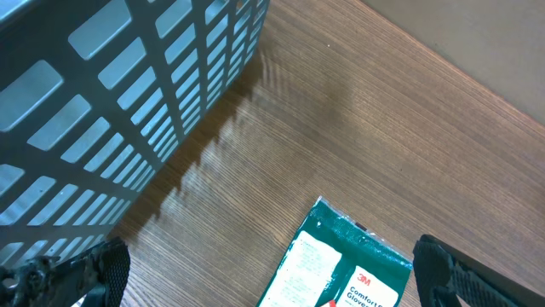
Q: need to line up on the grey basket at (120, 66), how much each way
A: left: 2.8 inches, up: 2.1 inches
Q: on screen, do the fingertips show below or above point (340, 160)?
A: below
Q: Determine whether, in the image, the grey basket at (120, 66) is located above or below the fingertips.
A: above
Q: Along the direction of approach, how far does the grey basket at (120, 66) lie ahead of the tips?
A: approximately 2.4 inches
